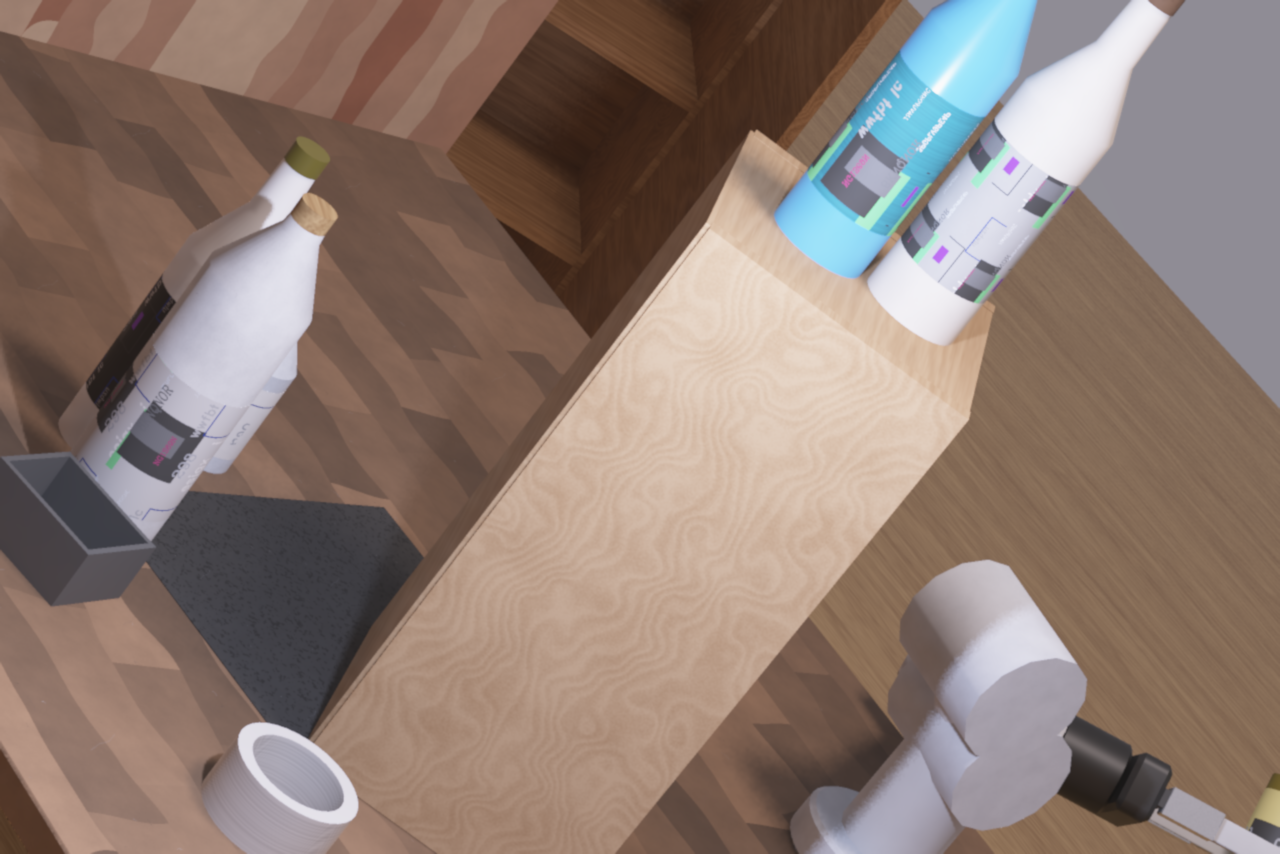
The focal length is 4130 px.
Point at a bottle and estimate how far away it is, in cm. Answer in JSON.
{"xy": [205, 365], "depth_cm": 298.3}
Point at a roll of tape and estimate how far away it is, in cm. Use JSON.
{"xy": [278, 793], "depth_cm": 283.6}
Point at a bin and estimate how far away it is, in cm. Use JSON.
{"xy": [66, 530], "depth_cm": 294.0}
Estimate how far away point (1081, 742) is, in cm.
362.1
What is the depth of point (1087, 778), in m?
3.619
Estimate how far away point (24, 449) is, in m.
3.112
